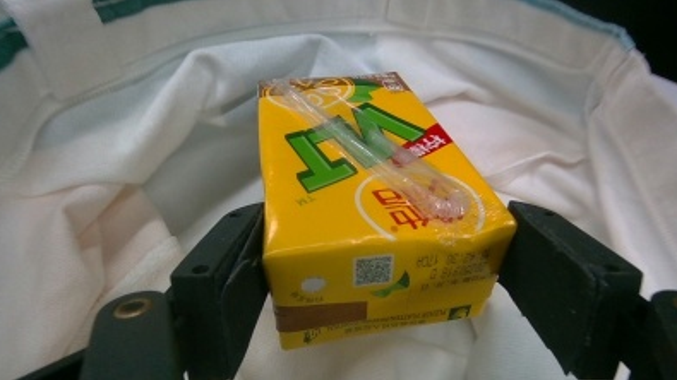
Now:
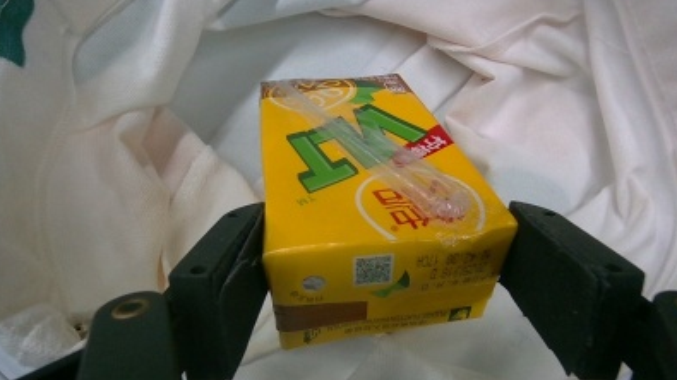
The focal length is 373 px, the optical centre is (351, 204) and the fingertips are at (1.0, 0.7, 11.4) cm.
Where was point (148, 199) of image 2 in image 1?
[70, 285]
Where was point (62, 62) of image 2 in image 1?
[26, 121]
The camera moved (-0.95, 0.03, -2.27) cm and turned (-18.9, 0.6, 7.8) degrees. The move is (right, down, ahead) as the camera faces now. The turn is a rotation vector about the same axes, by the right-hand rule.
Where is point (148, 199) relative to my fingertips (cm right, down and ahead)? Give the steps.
In image 1: (70, 285)
Lens distortion: small
Without the rotation = (70, 285) rotated by (18.9, -0.6, -7.8) degrees = (78, 198)
Shift in x = 78 − 148 = -70 px
Pixels from centre = 78 − 351 = -273 px
Depth = (focal length × move right − pixels from centre × move ahead) / shift = (373 × (-0.95) − (-273) × (-2.27)) / (-70) = (-354.35 − 619.71) / (-70) = -974.06 / (-70) = 13.9 cm
Right of the camera = (x − centre x) × depth / focal length = (148 − 351) × 13.9 / 373 = -7.6 cm
Down from the camera = (y − centre y) × depth / focal length = (199 − 204) × 13.9 / 373 = -0.2 cm
Offset = (right, down, depth) − fingertips = (-7.6, -0.2, 13.9) − (1.0, 0.7, 11.4) = (-8.6, -0.9, 2.5) cm
Between the fingers? no
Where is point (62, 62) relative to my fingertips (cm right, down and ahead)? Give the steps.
In image 1: (26, 121)
Lens distortion: small
Without the rotation = (26, 121) rotated by (18.9, -0.6, -7.8) degrees = (-39, 30)
Shift in x = -39 − 62 = -101 px
Pixels from centre = -39 − 351 = -390 px
Depth = (focal length × move right − pixels from centre × move ahead) / shift = (373 × (-0.95) − (-390) × (-2.27)) / (-101) = (-354.35 − 885.3) / (-101) = -1239.65 / (-101) = 12.3 cm
Right of the camera = (x − centre x) × depth / focal length = (62 − 351) × 12.3 / 373 = -9.5 cm
Down from the camera = (y − centre y) × depth / focal length = (62 − 204) × 12.3 / 373 = -4.7 cm
Offset = (right, down, depth) − fingertips = (-9.5, -4.7, 12.3) − (1.0, 0.7, 11.4) = (-10.5, -5.4, 0.9) cm
Between the fingers? no
